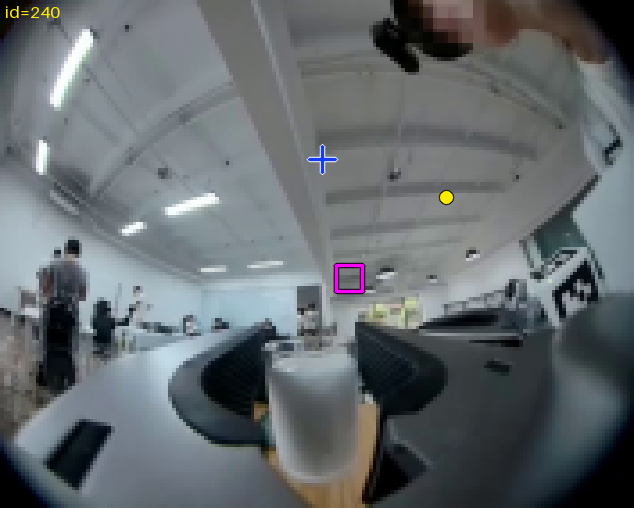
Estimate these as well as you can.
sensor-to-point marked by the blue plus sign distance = 2.69 m.
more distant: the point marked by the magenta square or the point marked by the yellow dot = The point marked by the magenta square.
